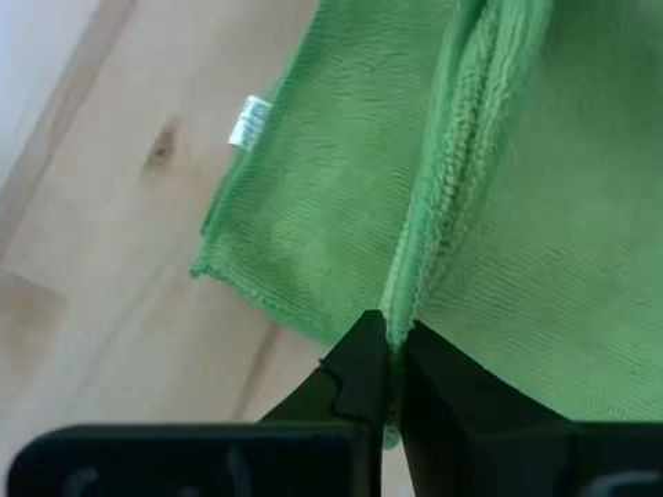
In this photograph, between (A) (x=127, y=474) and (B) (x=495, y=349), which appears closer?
(A) (x=127, y=474)

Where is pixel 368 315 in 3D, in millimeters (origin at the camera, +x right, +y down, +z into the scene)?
(9, 15, 103)

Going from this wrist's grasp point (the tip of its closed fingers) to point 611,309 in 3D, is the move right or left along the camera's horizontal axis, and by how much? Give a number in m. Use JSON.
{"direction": "right", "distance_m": 0.092}

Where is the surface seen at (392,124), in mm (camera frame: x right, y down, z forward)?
(23, -46, 165)

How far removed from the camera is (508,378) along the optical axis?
0.166m

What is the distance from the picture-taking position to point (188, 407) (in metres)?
0.174

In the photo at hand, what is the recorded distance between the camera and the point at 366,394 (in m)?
0.065

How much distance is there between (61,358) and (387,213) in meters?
0.137

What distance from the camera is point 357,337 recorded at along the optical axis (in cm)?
8.9

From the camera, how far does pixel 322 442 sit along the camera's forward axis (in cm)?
3.4

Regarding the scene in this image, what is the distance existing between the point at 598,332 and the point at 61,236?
8.19 inches

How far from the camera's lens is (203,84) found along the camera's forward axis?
175 mm

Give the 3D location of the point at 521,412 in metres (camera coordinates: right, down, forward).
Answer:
(0.026, 0.022, 0.059)

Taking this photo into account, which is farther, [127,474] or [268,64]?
[268,64]

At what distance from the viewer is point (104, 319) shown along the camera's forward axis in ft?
0.572

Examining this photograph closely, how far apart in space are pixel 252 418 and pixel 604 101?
0.180 meters

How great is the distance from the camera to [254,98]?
17.3cm

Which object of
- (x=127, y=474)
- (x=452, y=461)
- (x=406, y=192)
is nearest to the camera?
(x=127, y=474)

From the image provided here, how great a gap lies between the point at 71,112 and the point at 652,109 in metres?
0.221

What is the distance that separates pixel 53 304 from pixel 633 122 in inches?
9.11

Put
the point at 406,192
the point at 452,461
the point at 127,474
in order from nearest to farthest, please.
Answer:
the point at 127,474
the point at 452,461
the point at 406,192

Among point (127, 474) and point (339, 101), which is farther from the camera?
point (339, 101)

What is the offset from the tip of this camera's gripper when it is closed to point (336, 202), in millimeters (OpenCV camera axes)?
(-12, -37, 56)

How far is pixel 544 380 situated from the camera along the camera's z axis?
0.165m

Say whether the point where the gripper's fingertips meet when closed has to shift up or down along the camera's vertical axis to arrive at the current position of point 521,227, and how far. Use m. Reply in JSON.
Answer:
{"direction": "up", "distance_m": 0.028}

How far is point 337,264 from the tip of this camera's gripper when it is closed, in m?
0.059
